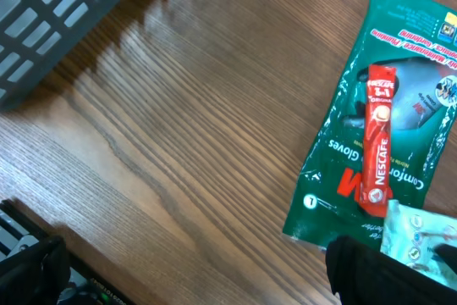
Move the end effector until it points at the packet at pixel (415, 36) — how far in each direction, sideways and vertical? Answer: Right: 22.5 cm, up: 5.6 cm
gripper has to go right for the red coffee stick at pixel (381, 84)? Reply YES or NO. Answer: YES
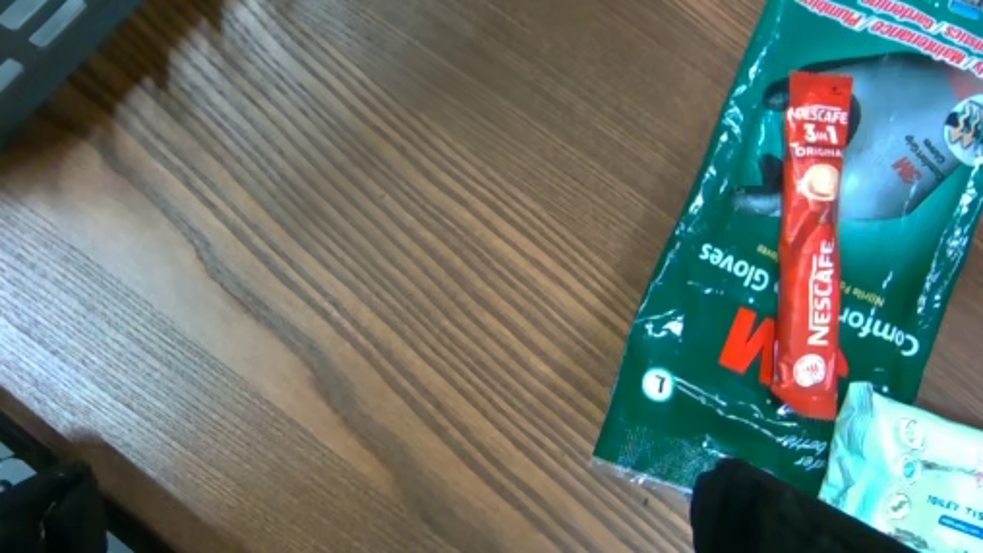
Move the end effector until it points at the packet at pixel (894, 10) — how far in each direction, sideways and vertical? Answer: Right: 22.4 cm, up: 5.4 cm
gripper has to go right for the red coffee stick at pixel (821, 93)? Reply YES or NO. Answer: YES
